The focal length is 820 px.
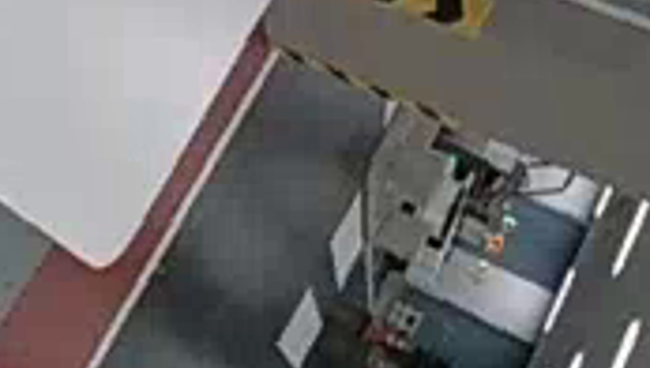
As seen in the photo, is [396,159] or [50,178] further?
[396,159]

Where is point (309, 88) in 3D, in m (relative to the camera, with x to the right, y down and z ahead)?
(-0.093, -0.499, 4.272)

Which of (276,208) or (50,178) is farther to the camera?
(276,208)

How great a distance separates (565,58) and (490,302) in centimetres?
1238.2

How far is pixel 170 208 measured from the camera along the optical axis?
3.139 metres

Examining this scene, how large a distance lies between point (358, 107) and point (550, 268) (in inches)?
379.93

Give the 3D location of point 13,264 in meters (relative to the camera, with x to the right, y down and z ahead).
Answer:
(-0.857, 0.227, 2.152)

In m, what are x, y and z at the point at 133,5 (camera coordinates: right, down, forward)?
(-0.127, -0.118, 0.524)

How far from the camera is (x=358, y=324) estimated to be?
1195.6 centimetres

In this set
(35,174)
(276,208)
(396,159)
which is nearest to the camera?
(35,174)

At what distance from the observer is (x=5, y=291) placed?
218.5cm

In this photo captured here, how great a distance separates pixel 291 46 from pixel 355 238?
4.938 m

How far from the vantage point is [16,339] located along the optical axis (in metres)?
2.395

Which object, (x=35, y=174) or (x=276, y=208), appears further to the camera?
(x=276, y=208)

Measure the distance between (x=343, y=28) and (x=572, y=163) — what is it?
91.9 cm

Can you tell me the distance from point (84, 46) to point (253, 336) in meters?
5.324

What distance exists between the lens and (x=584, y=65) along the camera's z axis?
2.443m

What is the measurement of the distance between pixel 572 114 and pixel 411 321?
39.935 ft

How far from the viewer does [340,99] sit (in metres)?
4.988

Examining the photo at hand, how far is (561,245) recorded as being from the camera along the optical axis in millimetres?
14494

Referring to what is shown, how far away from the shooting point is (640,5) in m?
2.424

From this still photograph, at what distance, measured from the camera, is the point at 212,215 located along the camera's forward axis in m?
3.670

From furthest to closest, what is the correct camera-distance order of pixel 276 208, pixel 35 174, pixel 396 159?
1. pixel 396 159
2. pixel 276 208
3. pixel 35 174
